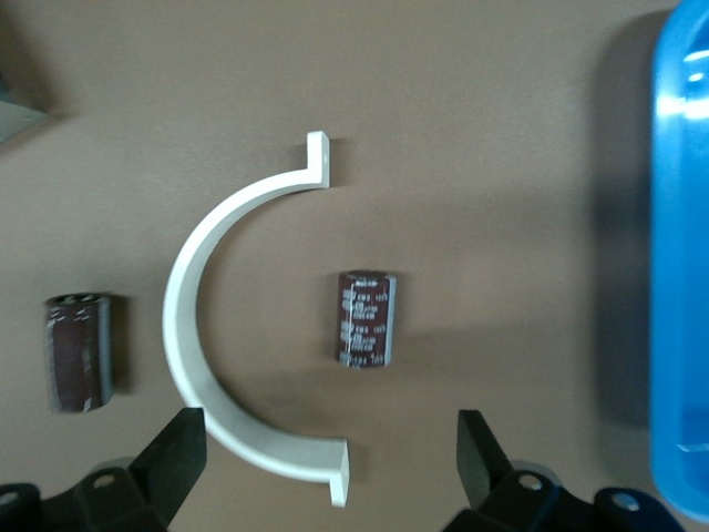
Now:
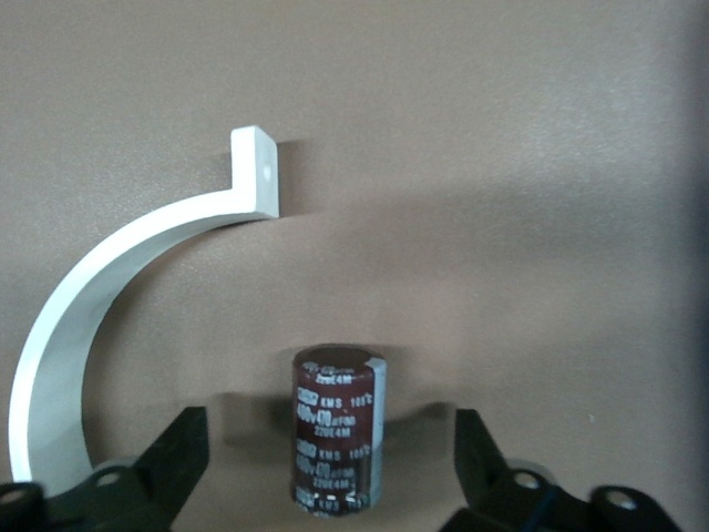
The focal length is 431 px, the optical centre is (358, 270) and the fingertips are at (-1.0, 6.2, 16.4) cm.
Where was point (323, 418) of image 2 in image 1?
[359, 307]
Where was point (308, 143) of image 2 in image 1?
[349, 140]
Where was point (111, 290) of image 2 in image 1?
[221, 233]
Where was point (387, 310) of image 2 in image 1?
[397, 249]
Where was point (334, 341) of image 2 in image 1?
[363, 268]
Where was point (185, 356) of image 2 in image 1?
[265, 277]
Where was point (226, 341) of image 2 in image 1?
[292, 268]
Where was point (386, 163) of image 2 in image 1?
[398, 154]
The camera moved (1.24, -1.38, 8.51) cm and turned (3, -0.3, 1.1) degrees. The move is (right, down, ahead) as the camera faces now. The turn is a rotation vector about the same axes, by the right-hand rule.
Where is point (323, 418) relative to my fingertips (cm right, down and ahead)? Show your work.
In image 1: (359, 307)
Lens distortion: small
With the camera's turn undone = (359, 307) rotated by (-3, 0.3, -1.1) degrees = (362, 330)
Shift in y = 330 − 418 = -88 px
Pixels from centre = 330 − 270 = 60 px
Depth = (focal length × move down − pixels from centre × move ahead) / shift = (431 × (-1.38) − 60 × 8.51) / (-88) = (-594.78 − 510.6) / (-88) = -1105.38 / (-88) = 12.6 cm
Right of the camera = (x − centre x) × depth / focal length = (323 − 358) × 12.6 / 431 = -1.0 cm
Down from the camera = (y − centre y) × depth / focal length = (418 − 270) × 12.6 / 431 = 4.3 cm
From the fingertips = (right, down, depth) − fingertips = (-1.0, 4.3, 12.6) − (-1.0, 6.2, 16.4) = (0.0, -1.9, -3.8) cm
Is that point where the fingertips would close? no
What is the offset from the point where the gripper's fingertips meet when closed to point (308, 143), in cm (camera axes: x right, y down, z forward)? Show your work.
In image 1: (349, 140)
Lens distortion: small
With the camera's turn undone = (349, 140) rotated by (-3, 0.3, -1.1) degrees = (349, 164)
Shift in x = 349 − 308 = 41 px
Pixels from centre = 349 − 358 = -9 px
Depth = (focal length × move right − pixels from centre × move ahead) / shift = (431 × 1.24 − (-9) × 8.51) / 41 = (534.44 − (-76.59)) / 41 = 611.03 / 41 = 14.9 cm
Right of the camera = (x − centre x) × depth / focal length = (308 − 358) × 14.9 / 431 = -1.7 cm
Down from the camera = (y − centre y) × depth / focal length = (143 − 270) × 14.9 / 431 = -4.4 cm
From the fingertips = (right, down, depth) − fingertips = (-1.7, -4.4, 14.9) − (-1.0, 6.2, 16.4) = (-0.7, -10.6, -1.5) cm
Is that point where the fingertips would close? no
